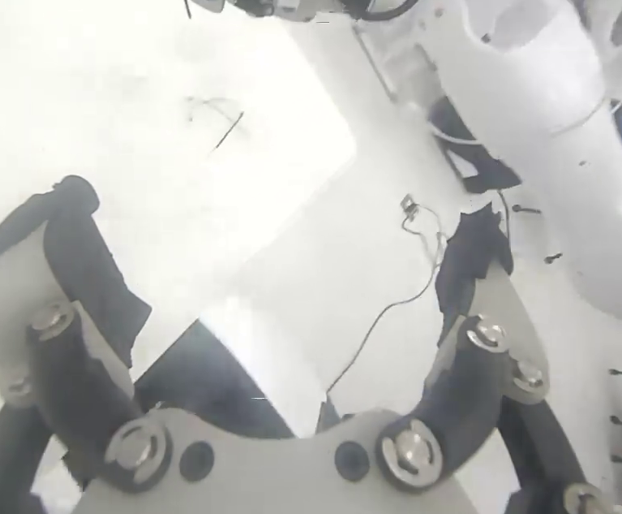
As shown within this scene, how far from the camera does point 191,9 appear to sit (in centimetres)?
45.3

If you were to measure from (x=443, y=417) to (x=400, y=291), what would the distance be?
71.85 inches

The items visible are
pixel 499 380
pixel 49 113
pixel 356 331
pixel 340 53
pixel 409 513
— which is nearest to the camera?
pixel 409 513

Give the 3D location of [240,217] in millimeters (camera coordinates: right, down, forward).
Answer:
(-96, -56, 467)

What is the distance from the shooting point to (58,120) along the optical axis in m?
0.33

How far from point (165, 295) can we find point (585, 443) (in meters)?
3.60

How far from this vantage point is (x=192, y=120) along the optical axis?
434mm

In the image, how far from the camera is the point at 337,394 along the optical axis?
146.0 centimetres

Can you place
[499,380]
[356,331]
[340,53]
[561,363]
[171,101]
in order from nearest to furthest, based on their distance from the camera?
[499,380], [171,101], [356,331], [340,53], [561,363]

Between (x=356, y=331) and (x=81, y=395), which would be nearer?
(x=81, y=395)

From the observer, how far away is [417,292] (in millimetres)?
1959

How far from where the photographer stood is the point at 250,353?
825 millimetres

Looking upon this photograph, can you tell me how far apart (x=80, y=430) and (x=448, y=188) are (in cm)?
256.6

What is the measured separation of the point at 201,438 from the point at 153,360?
13.47 inches

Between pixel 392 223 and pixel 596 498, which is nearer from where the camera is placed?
pixel 596 498

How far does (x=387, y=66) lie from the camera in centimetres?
206.4

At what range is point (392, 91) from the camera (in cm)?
206.9

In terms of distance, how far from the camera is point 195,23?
0.45m

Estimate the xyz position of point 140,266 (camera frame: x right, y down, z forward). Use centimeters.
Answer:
(-18.1, 0.7, 37.3)

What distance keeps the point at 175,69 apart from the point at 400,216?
1.67 metres

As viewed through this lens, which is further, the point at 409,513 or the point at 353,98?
the point at 353,98

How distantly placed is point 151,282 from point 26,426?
0.32 meters

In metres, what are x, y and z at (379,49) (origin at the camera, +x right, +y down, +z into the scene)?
(0.408, -1.259, 2.042)
